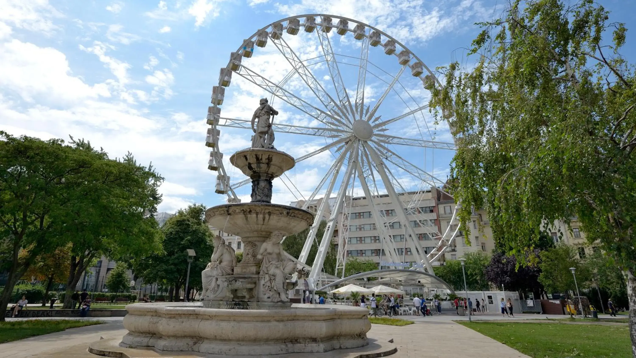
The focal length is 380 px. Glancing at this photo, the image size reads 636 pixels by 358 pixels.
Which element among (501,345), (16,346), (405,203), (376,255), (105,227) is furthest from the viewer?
(376,255)

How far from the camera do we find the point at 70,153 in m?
16.0

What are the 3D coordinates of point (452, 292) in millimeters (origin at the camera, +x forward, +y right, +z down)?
(32031, 11367, 9609)

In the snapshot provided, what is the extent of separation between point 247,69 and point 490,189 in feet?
63.3

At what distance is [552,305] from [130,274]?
221 feet

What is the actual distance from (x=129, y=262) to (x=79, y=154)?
2296cm

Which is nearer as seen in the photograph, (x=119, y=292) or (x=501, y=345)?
(x=501, y=345)

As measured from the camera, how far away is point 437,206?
60969 millimetres

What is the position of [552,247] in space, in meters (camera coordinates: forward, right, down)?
(36.47, 22.58, 6.57)

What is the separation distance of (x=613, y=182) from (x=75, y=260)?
28.1 m

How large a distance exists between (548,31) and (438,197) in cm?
5648

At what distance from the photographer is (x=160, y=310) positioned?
6305 millimetres

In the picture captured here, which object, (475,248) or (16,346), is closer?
(16,346)

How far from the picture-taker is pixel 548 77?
23.7ft

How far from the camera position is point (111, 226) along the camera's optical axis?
1656 cm

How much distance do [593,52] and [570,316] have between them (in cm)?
2621

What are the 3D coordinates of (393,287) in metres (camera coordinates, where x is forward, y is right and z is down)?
(33.09, 6.63, 9.46)

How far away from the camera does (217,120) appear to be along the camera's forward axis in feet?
77.7

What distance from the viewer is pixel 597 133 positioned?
20.9 ft

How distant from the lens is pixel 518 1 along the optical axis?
7383mm

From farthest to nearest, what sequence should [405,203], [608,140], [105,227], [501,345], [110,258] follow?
[405,203] → [110,258] → [105,227] → [501,345] → [608,140]

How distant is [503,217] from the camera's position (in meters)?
6.50
